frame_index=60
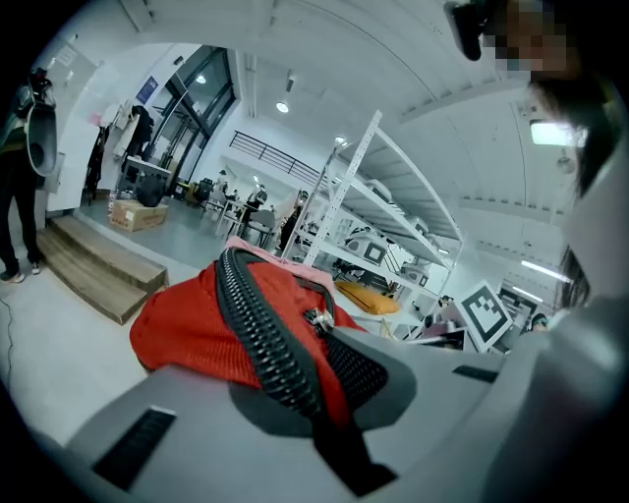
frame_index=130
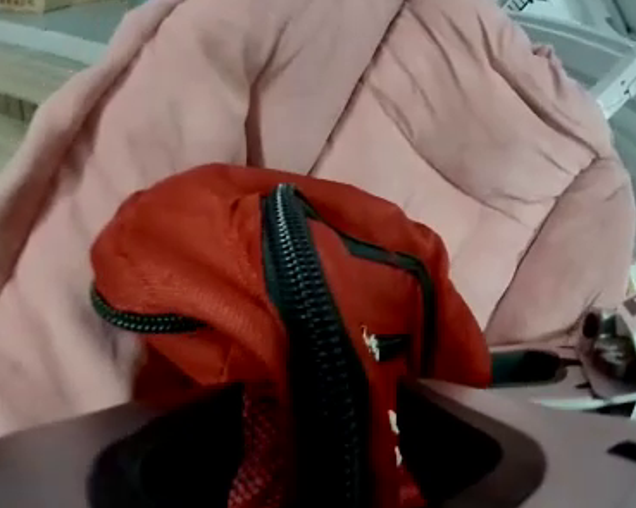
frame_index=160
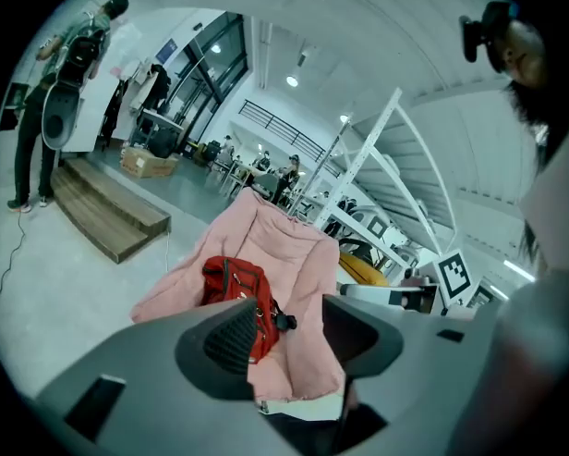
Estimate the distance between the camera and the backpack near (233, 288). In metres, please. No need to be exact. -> ~0.4 m
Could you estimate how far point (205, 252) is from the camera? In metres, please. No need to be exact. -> ~0.5 m
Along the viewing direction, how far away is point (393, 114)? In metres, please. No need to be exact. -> ~0.6 m
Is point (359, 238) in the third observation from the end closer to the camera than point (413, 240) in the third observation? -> yes
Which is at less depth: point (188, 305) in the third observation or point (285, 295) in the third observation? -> point (188, 305) in the third observation
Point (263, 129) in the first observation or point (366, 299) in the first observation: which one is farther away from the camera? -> point (263, 129) in the first observation
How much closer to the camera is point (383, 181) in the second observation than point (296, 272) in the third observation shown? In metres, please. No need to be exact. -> 0.4 m
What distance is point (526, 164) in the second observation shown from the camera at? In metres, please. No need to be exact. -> ~0.3 m
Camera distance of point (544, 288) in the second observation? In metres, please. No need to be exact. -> ~0.3 m
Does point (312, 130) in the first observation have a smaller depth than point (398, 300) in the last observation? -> no
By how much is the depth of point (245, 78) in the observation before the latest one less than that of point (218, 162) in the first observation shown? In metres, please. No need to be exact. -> 4.0 m
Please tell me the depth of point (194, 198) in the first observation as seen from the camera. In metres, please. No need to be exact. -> ~3.7 m
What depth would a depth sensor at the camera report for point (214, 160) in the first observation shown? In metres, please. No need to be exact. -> ~4.1 m
